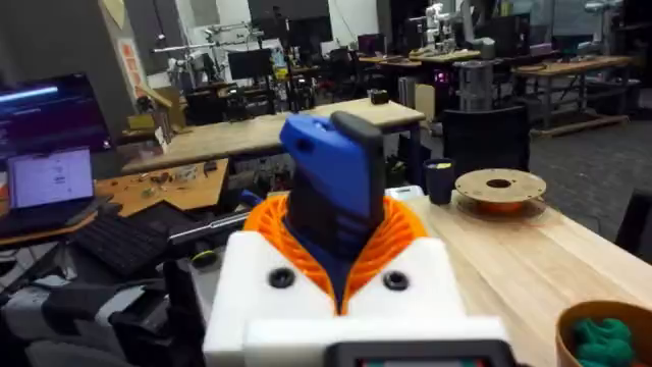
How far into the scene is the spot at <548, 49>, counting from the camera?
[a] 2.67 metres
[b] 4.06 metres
b

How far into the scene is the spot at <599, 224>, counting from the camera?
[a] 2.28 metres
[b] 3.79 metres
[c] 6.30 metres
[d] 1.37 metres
a

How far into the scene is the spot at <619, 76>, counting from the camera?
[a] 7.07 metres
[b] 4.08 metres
b

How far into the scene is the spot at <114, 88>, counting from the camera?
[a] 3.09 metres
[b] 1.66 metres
a

